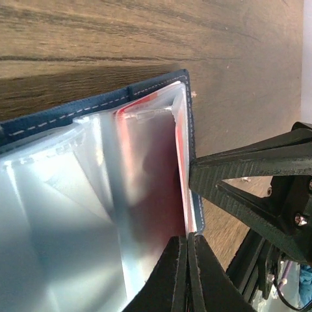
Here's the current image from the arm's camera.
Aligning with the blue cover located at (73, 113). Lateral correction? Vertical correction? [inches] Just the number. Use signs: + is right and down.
[-1.5, -2.0]
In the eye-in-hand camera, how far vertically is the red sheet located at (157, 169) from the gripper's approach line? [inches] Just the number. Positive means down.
-0.7
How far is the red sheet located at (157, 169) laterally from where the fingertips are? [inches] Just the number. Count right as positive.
-0.5
